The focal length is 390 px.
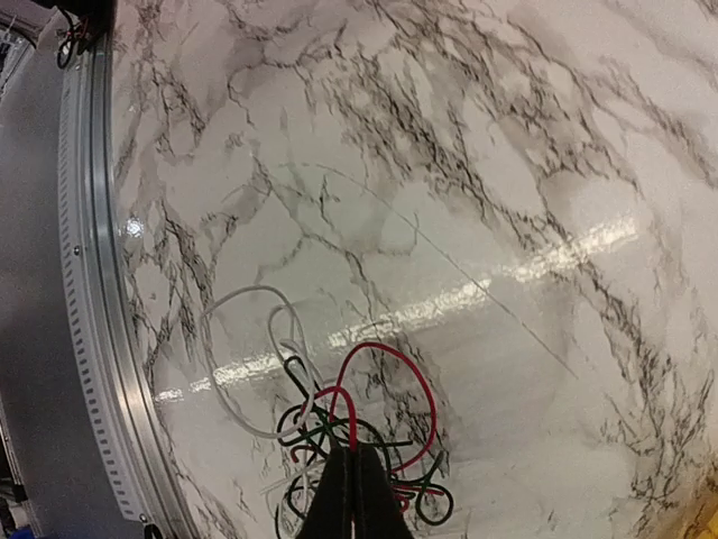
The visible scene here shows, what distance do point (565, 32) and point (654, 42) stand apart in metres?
0.06

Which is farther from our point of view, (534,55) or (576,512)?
(534,55)

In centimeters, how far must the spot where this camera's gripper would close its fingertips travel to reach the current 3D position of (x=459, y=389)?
10.8

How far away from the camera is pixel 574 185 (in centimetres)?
17.0

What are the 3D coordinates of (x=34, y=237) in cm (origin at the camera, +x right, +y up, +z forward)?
(-41.9, 3.8, 39.5)

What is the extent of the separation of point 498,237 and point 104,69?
1.513 feet

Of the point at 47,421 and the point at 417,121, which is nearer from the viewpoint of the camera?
the point at 417,121

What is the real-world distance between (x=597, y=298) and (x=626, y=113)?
10.1 cm

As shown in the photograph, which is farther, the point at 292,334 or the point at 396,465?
the point at 292,334

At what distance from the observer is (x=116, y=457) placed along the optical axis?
0.970 ft

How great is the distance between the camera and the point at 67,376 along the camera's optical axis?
0.34 metres

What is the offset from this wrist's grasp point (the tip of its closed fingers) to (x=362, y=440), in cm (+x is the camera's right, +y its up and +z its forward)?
(0.6, -4.6, 11.0)

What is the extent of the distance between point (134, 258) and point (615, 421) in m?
0.35

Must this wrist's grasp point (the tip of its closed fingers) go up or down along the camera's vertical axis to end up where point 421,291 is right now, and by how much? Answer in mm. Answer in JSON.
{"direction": "up", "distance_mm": 39}

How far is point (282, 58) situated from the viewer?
0.808 feet

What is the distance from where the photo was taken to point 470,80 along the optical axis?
0.19 m

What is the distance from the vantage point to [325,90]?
0.23 m

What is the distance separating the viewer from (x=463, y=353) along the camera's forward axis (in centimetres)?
18.7

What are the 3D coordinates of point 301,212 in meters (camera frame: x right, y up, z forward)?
(-0.029, 0.032, 0.229)

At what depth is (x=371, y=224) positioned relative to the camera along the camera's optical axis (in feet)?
0.69

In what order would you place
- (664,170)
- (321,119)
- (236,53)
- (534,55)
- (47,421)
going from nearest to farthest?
1. (664,170)
2. (534,55)
3. (321,119)
4. (236,53)
5. (47,421)

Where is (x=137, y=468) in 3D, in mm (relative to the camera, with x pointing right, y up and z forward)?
(-192, -183, 281)

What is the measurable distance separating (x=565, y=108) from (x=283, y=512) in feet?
0.98

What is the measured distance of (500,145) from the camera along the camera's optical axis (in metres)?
0.19

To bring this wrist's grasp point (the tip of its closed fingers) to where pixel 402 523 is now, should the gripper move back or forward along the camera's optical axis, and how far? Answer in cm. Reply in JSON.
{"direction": "back", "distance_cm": 3.3}

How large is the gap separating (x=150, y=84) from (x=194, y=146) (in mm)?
113

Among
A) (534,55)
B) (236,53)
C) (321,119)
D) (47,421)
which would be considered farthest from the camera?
(47,421)
